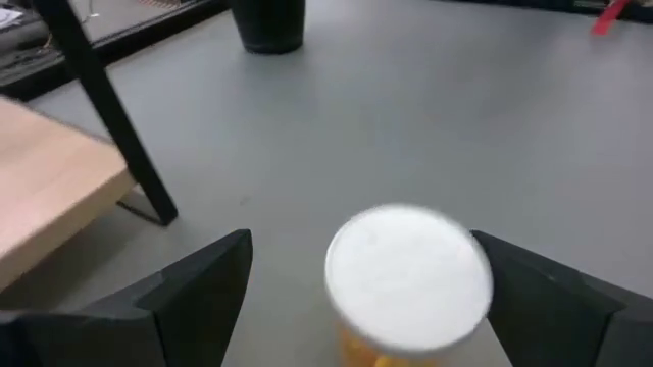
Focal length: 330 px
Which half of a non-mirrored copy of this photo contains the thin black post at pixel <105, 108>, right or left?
left

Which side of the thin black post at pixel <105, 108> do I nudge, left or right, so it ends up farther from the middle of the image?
right

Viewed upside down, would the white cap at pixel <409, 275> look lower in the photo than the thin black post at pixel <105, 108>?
no

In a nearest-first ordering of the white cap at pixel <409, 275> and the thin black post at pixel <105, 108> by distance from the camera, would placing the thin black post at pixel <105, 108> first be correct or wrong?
wrong

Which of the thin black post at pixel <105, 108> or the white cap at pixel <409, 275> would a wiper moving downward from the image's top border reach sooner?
the thin black post

